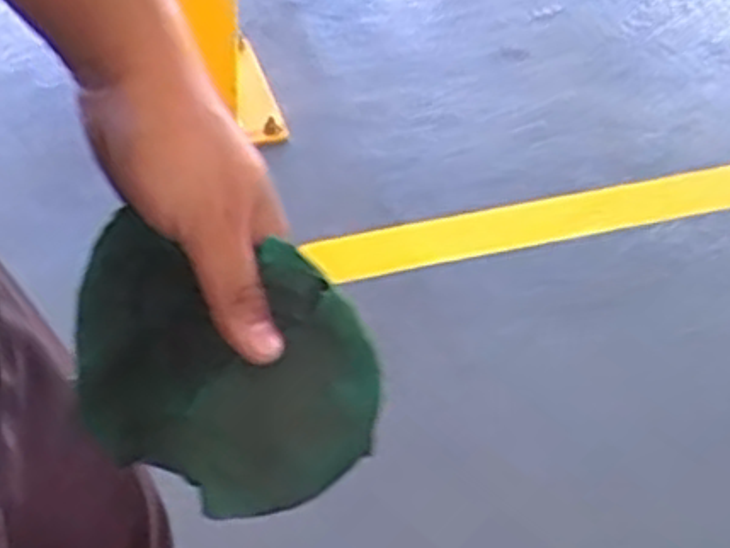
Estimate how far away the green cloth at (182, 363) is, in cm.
44.8
